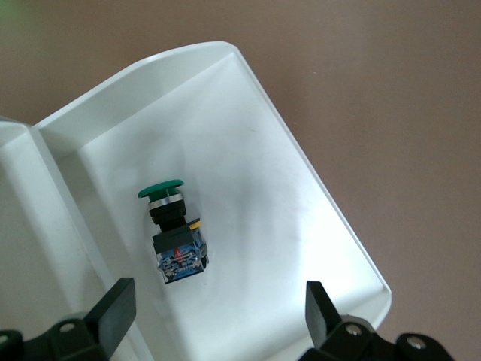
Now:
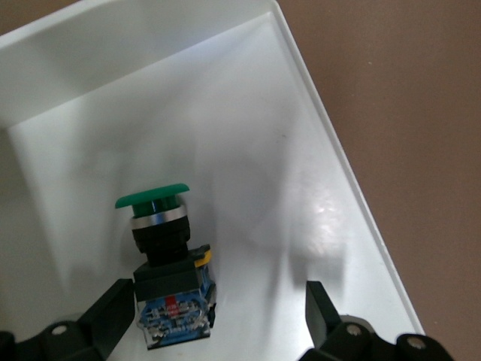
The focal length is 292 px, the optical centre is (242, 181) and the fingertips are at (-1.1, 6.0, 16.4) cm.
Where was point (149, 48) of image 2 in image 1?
[154, 91]
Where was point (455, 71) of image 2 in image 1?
[376, 70]
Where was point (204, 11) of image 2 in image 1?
[188, 63]
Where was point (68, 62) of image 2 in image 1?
[109, 107]
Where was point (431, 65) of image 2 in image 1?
[358, 67]
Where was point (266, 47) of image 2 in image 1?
[233, 76]
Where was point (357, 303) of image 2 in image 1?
[317, 247]
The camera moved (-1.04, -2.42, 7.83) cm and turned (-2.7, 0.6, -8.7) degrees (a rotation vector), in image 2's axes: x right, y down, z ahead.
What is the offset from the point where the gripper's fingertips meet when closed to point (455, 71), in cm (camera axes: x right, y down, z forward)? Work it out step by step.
In image 1: (376, 70)
Lens distortion: small
With the camera's turn undone = (376, 70) rotated by (2.7, -0.6, 8.7) degrees = (391, 76)
Parallax in x = 391 - 455 = -64 px
Pixels from centre = 391 - 242 = 149 px
Depth = (focal length * move right - pixels from centre * move ahead) / parallax = (292 * (-1.04) - 149 * 7.83) / (-64) = (-303.68 - 1166.67) / (-64) = -1470.35 / (-64) = 23.0 cm
Right of the camera ≈ 17.0 cm
Down from the camera ≈ -8.8 cm
From the fingertips = (right, down, depth) - fingertips = (17.0, -8.8, 23.0) - (-1.1, 6.0, 16.4) = (18.1, -14.8, 6.6) cm
Would closing now pinch that exact spot? no
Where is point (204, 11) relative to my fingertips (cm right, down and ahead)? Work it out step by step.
In image 1: (188, 63)
Lens distortion: small
With the camera's turn undone = (188, 63) rotated by (2.7, -0.6, 8.7) degrees = (204, 39)
Parallax in y = 39 - 11 = 28 px
Pixels from centre = 39 - 181 = -142 px
Depth = (focal length * move down - pixels from centre * move ahead) / parallax = (292 * (-2.42) - (-142) * 7.83) / 28 = (-706.64 - (-1111.86)) / 28 = 405.22 / 28 = 14.5 cm
Right of the camera = (x - centre x) * depth / focal length = (204 - 242) * 14.5 / 292 = -1.9 cm
Down from the camera = (y - centre y) * depth / focal length = (11 - 181) * 14.5 / 292 = -8.4 cm
From the fingertips = (right, down, depth) - fingertips = (-1.9, -8.4, 14.5) - (-1.1, 6.0, 16.4) = (-0.8, -14.4, -1.9) cm
Would closing now pinch that exact spot? no
